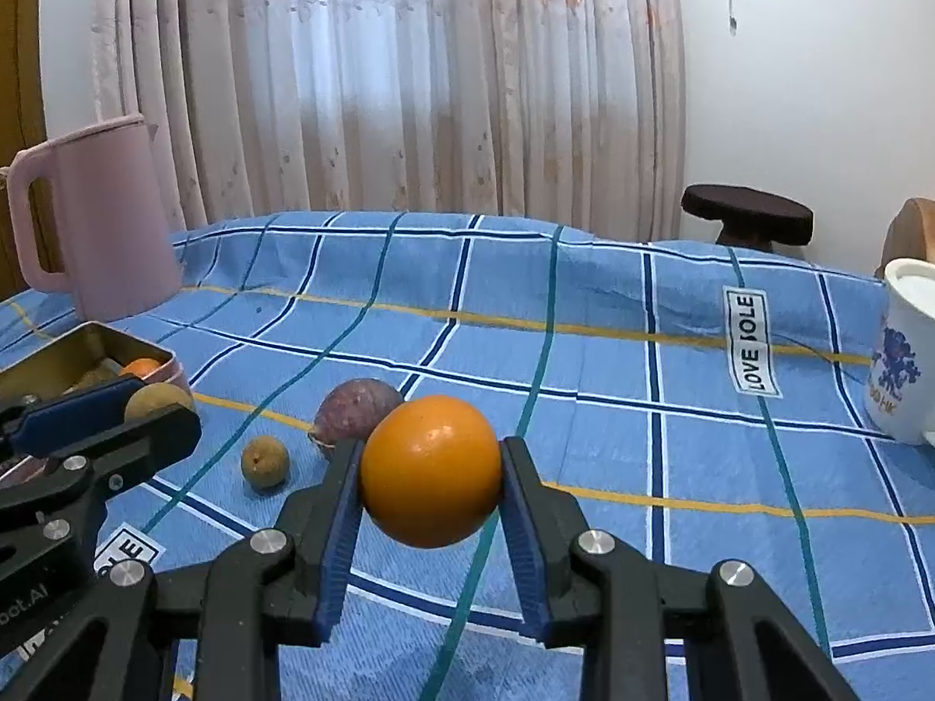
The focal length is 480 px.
The orange is roughly 3.3 centimetres across.
Looking at the orange and the purple round fruit at 361,412, the camera sits closer to the orange.
The range from the camera to the small greenish-brown fruit at 264,463 is 22.2 centimetres.
The estimated depth of the blue checked cloth from the camera is 22.6 centimetres.
